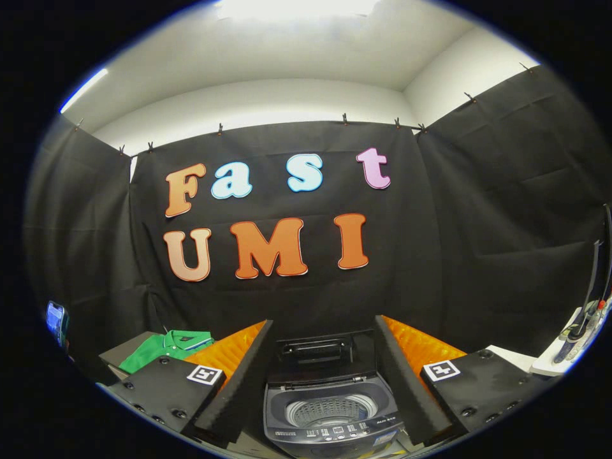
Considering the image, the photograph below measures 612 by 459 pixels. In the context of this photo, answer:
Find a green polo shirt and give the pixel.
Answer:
(165, 347)

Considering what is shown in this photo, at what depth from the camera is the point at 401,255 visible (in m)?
1.032

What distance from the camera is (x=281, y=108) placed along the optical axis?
147.8 centimetres

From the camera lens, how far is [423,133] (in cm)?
116.1

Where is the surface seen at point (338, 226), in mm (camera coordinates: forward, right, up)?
(1053, 166, 17)

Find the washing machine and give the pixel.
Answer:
(329, 408)

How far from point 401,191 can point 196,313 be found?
147.1cm

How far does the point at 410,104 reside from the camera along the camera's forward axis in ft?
5.484

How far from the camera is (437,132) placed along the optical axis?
1031 millimetres

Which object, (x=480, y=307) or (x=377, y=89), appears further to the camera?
(x=377, y=89)

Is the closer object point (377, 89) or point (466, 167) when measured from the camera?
point (466, 167)

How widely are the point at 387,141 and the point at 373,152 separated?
17.3cm

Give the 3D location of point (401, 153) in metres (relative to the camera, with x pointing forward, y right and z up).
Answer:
(1.147, 0.611, 0.572)

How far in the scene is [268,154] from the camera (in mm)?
1115

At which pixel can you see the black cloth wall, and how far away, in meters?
(485,210), 0.733 meters

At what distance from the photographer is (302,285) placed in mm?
1021

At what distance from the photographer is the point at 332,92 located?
1.588 metres

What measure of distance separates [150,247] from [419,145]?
1970 millimetres

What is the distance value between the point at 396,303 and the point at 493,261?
61.0cm

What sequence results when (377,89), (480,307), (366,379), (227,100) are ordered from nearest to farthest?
(366,379) < (480,307) < (227,100) < (377,89)
